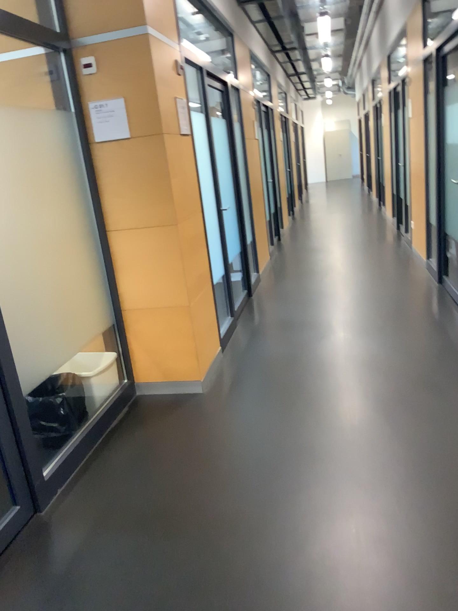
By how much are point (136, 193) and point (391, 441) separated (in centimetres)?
191

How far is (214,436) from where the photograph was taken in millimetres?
2705

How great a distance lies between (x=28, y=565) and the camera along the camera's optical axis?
1945 mm

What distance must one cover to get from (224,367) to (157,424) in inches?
31.5

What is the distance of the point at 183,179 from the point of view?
3033 mm

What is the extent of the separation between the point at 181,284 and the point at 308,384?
1.01 metres

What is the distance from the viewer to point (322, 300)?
15.7ft

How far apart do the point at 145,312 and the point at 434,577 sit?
2066 mm

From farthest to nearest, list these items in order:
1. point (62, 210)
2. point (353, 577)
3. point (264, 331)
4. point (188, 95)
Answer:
point (264, 331), point (188, 95), point (62, 210), point (353, 577)

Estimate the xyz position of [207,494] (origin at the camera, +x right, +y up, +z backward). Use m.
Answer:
(-0.10, -0.84, -2.24)

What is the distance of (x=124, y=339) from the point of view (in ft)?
10.7

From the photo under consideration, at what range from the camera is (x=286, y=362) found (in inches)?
139

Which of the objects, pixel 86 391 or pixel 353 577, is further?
pixel 86 391

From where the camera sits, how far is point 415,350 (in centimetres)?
345

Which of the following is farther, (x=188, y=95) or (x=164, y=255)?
(x=188, y=95)

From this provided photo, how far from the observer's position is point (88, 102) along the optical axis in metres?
2.83

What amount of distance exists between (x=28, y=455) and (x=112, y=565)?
2.02 ft

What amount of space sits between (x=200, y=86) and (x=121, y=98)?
1084mm

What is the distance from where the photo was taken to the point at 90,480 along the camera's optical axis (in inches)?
96.0

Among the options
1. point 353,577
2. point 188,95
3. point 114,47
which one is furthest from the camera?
point 188,95

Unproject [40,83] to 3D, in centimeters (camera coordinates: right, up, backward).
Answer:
(-106, 124, -285)

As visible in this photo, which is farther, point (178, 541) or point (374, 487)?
point (374, 487)

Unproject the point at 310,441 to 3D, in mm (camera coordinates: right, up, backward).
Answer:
(403, -693, -2549)
